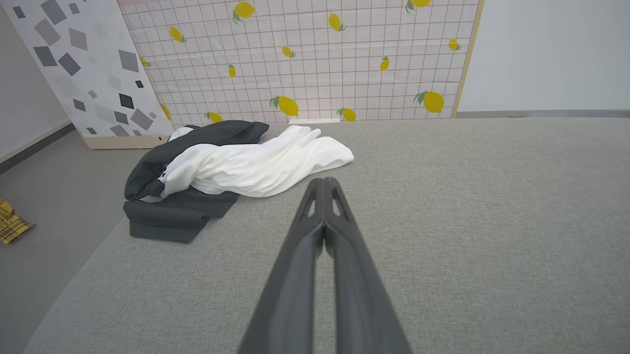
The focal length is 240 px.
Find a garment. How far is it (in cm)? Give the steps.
Position in the image: (250, 170)
Edges: (163, 184), (346, 147)
Size in pixels = √((346 − 163)² + (184 − 147)²) = 187 px
True size ≈ 25.3 cm
Depth = focal length × true size ÷ size in pixels = 240 × 25.3 ÷ 187 = 32.5 cm
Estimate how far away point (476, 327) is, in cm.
19.0
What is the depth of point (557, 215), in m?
0.26
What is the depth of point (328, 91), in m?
0.95
